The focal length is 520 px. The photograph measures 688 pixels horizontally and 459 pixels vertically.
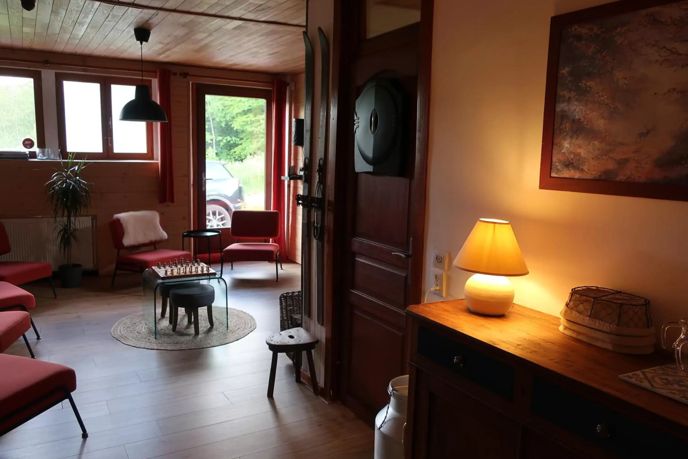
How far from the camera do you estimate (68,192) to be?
18.1 ft

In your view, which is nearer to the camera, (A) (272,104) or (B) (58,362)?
(B) (58,362)

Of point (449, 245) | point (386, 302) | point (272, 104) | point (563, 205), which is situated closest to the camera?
point (563, 205)

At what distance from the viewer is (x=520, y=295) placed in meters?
2.02

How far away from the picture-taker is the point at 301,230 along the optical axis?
650 centimetres

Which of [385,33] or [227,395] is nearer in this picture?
[385,33]

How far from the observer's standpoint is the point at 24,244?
575 cm

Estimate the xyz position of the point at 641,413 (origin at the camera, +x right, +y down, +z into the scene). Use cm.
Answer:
(68, 42, 120)

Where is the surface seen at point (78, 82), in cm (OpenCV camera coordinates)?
(-306, -169, 603)

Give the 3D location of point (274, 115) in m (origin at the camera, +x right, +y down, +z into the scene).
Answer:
(-0.94, -1.53, 7.02)

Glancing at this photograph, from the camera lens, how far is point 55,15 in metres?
4.09

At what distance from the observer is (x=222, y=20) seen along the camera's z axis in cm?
412

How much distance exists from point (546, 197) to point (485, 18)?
765 mm

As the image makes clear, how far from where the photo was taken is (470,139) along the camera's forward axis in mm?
2187

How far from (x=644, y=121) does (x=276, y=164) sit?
595 centimetres

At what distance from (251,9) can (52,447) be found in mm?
3046

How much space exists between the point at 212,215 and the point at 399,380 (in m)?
5.14

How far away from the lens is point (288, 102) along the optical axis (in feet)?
23.2

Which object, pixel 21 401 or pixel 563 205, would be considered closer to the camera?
pixel 563 205

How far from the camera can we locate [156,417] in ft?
9.84

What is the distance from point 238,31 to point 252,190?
3.00 m

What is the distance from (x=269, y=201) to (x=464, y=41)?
546 centimetres

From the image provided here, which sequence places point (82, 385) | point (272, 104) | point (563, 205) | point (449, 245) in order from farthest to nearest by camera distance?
point (272, 104) → point (82, 385) → point (449, 245) → point (563, 205)
